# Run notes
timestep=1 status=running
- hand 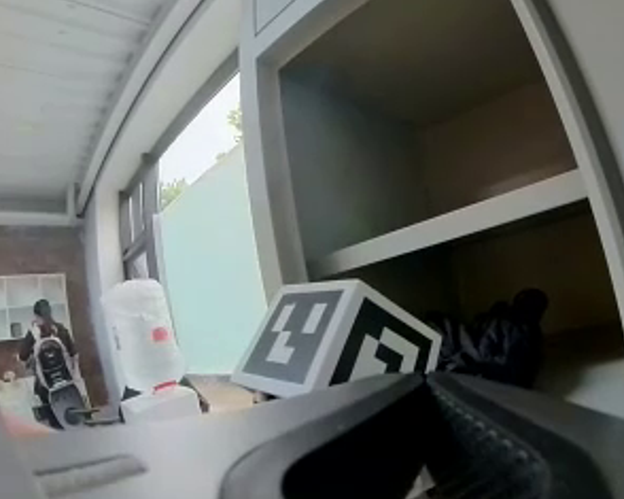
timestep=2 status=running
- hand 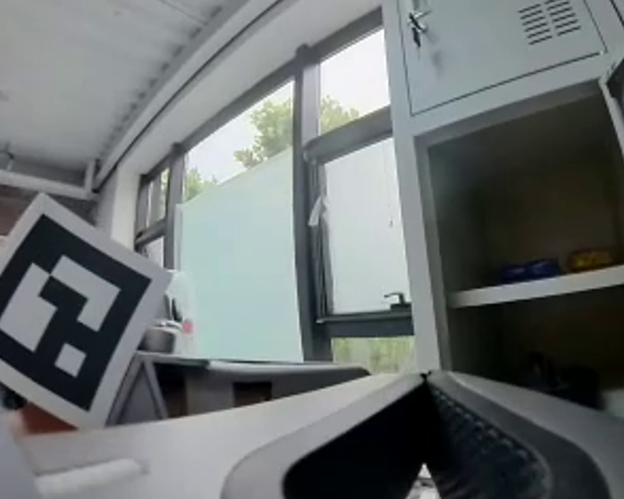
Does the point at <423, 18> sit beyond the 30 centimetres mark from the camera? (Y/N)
Y
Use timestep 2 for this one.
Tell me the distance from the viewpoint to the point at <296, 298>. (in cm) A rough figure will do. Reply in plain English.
That's 161 centimetres.
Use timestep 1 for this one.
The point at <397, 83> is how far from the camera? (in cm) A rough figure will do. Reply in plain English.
I'd say 37 centimetres.
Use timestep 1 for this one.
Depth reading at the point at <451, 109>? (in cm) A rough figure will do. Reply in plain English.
That's 47 centimetres.
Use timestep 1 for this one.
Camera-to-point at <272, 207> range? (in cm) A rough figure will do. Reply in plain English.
Estimated at 29 centimetres.
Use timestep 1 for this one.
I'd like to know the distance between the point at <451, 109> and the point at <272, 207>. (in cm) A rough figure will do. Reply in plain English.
Around 37 centimetres, point to point.
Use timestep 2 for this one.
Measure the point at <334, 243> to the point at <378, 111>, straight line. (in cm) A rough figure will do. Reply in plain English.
Just about 60 centimetres.
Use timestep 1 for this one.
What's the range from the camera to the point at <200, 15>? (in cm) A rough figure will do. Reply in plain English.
Depth: 145 centimetres.
